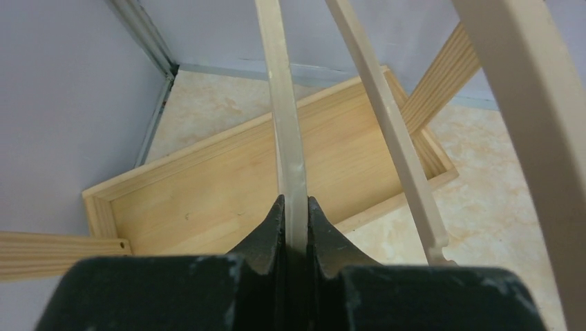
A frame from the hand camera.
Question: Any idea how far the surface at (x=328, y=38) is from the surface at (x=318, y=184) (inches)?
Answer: 10 in.

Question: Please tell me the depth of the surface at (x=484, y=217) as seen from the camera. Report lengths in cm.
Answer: 50 cm.

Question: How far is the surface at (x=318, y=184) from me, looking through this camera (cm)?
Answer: 52 cm.

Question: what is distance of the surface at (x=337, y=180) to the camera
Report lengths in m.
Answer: 0.52 m.

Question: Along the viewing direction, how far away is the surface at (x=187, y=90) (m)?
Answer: 0.61 m.

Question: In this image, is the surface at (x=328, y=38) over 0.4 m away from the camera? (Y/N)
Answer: Y.

